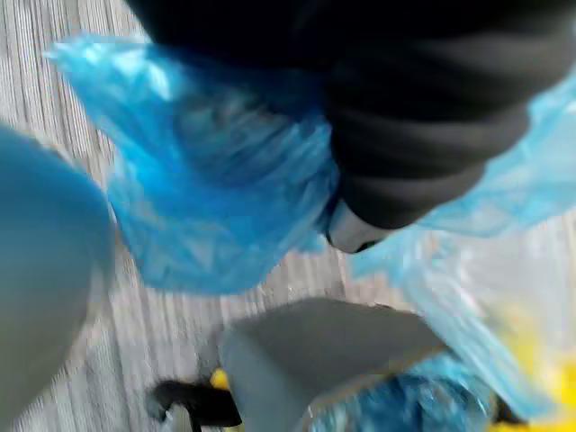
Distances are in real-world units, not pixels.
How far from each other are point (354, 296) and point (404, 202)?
655 mm

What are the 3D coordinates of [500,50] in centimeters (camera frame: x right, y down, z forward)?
(2.8, -2.3, 3.6)

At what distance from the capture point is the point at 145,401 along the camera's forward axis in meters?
0.47

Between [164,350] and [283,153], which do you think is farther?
[164,350]

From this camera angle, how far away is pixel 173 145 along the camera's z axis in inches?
2.80

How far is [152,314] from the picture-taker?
0.49m

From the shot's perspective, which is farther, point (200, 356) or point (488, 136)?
point (200, 356)

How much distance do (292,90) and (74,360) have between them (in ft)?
1.87

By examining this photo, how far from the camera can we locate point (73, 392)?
427mm

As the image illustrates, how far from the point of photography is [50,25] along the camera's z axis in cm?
46.5

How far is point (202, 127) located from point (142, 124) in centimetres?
1.7

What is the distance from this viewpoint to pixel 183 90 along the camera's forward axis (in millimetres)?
62

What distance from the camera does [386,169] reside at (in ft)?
0.19

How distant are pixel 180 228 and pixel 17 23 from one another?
652 mm

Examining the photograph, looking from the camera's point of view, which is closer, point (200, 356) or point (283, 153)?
point (283, 153)

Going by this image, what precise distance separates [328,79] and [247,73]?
1.9cm

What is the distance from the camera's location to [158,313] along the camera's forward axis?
49.2 cm

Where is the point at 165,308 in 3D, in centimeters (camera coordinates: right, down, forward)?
(-24.1, 15.6, 49.7)

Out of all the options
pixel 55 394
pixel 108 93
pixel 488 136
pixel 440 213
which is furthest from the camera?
pixel 55 394

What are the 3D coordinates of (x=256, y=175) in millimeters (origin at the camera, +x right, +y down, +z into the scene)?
(-12, -14, 78)

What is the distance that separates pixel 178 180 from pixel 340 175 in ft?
0.15

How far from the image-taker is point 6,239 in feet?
0.42

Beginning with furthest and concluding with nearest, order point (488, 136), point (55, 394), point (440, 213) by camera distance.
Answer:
point (55, 394) > point (440, 213) > point (488, 136)
